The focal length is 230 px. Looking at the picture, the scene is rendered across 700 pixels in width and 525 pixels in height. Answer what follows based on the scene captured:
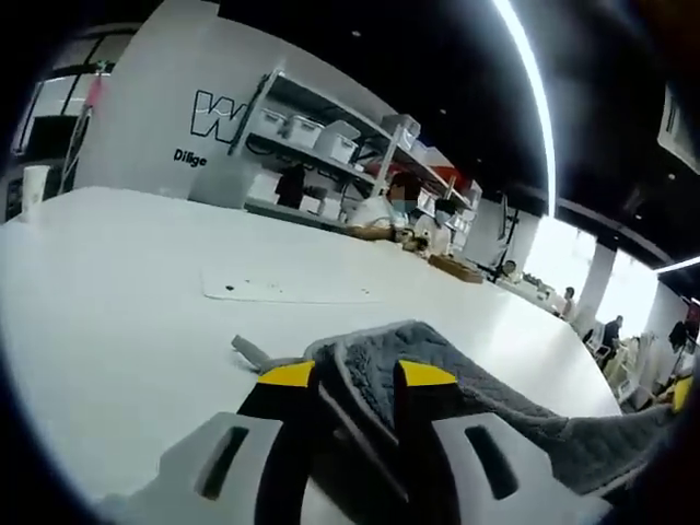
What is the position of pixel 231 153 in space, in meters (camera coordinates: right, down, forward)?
(-1.258, -1.115, 1.948)

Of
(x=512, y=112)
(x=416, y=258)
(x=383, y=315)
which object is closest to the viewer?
(x=383, y=315)

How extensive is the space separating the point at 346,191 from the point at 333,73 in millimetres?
1616

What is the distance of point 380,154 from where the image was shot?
115.79 inches

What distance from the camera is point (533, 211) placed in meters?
4.33

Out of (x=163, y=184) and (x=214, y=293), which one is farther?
(x=163, y=184)

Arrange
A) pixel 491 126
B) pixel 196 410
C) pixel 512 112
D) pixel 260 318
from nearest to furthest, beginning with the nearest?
1. pixel 196 410
2. pixel 260 318
3. pixel 512 112
4. pixel 491 126

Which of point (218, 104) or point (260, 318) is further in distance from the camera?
point (218, 104)

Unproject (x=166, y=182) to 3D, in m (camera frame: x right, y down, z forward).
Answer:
(-1.835, -0.788, 1.616)

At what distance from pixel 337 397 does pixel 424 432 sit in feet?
0.21

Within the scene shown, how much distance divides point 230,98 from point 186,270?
244.0cm

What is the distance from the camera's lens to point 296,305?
26.1 cm

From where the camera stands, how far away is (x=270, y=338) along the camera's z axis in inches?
7.20

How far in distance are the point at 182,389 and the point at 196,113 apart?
2526mm

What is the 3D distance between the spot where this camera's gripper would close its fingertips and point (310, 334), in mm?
100

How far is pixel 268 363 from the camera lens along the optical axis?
136 millimetres

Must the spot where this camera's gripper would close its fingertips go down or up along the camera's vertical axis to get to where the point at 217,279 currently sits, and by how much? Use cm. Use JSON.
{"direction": "up", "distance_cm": 3.1}

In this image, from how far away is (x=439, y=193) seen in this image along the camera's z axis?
12.715 ft

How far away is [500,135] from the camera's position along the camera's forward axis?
2.60m

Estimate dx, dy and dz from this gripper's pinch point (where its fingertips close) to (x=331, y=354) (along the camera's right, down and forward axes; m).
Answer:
(-0.011, 0.005, 0.008)

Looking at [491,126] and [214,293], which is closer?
[214,293]

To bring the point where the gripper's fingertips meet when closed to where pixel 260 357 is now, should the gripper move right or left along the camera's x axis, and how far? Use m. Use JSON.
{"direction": "left", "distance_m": 0.062}

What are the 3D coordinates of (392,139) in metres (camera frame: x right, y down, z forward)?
(0.427, -1.387, 2.332)

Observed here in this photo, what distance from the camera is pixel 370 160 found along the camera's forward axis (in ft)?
9.65

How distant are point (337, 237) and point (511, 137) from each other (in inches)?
133.28

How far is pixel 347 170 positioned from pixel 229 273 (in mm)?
2063

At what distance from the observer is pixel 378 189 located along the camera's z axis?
2.36 m
